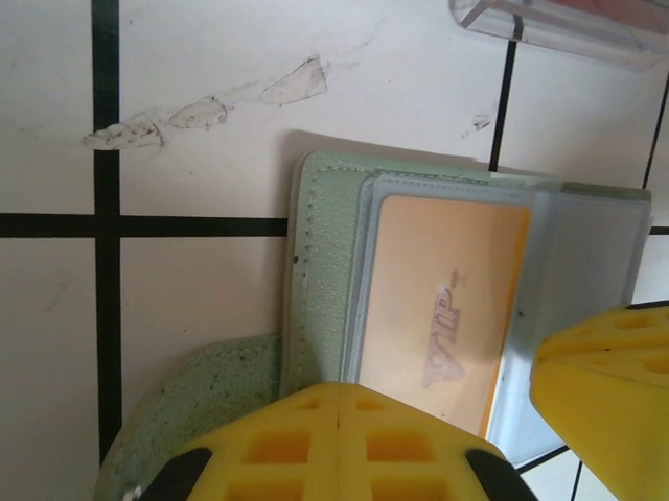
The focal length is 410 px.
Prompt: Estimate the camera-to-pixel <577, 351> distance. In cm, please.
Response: 11.2 centimetres

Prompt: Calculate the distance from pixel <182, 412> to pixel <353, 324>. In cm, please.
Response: 4.1 centimetres

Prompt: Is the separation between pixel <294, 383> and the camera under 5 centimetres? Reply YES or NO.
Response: NO

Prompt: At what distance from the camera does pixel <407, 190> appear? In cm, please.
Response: 10.0 centimetres

